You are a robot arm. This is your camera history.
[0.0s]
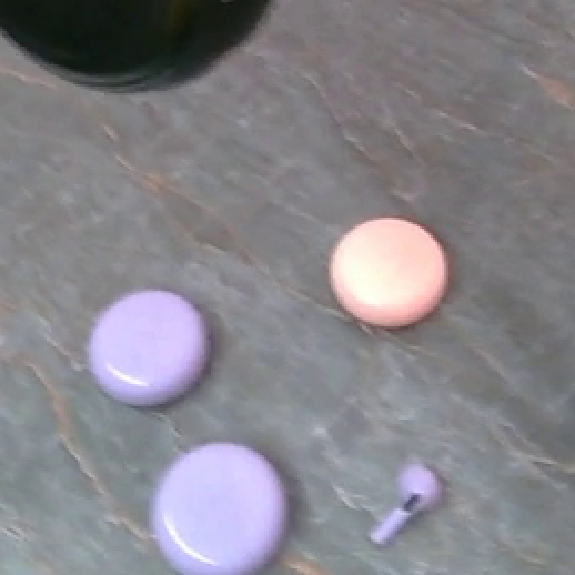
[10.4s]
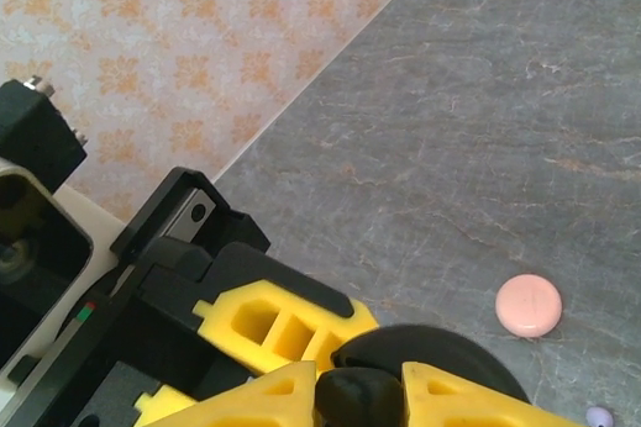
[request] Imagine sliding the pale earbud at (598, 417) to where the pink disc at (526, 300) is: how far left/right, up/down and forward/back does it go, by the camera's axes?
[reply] left by 3.0 cm; up by 6.8 cm; forward by 5.2 cm
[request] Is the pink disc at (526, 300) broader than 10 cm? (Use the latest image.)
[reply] no
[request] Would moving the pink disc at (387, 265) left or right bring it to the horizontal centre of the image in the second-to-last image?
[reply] left
